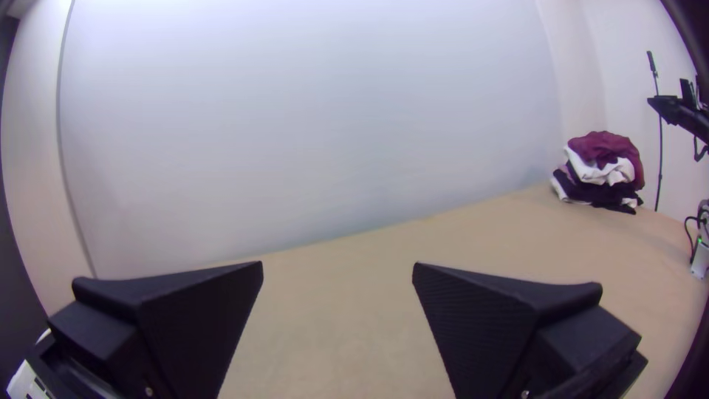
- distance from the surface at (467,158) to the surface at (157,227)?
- 33.8 inches
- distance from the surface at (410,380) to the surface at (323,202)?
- 17.6 inches
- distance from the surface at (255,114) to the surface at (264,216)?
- 9.1 inches
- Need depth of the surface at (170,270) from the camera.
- 21.1 inches
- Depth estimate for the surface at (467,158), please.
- 26.4 inches
